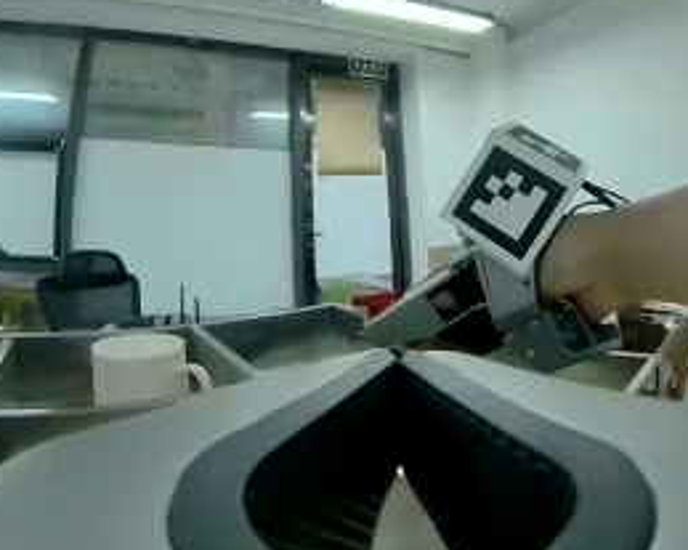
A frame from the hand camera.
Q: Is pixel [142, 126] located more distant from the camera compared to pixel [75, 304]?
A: yes
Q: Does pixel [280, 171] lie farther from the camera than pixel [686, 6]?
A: yes
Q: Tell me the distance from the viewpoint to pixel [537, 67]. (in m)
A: 2.7
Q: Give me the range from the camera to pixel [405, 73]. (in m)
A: 3.1
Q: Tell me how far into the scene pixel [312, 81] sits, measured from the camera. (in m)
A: 2.9
